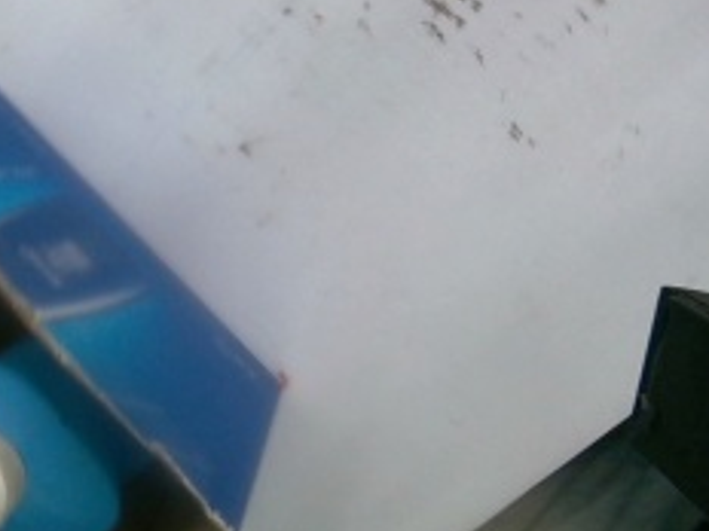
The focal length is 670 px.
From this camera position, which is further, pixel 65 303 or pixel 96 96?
pixel 96 96

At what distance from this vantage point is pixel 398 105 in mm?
367

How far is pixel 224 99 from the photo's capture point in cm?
36.3

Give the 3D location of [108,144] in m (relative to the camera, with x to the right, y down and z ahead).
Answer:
(-0.141, -0.070, 0.365)

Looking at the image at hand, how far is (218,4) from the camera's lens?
0.355 meters

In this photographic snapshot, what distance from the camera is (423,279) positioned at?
0.383 metres

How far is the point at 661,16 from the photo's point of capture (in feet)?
1.199

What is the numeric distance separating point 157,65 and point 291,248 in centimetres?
12.7

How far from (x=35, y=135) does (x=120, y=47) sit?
0.226ft

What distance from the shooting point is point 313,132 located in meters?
0.368

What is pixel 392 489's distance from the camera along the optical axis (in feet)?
1.324

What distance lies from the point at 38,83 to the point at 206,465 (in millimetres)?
249

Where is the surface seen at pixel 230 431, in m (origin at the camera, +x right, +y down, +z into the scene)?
(-0.054, 0.072, 0.282)

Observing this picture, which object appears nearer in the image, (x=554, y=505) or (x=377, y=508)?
(x=377, y=508)

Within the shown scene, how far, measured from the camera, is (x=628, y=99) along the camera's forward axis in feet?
1.219

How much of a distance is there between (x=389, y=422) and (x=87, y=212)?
0.689ft

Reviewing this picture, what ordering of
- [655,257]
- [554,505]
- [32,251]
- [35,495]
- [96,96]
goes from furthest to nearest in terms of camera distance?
[554,505] → [655,257] → [96,96] → [32,251] → [35,495]
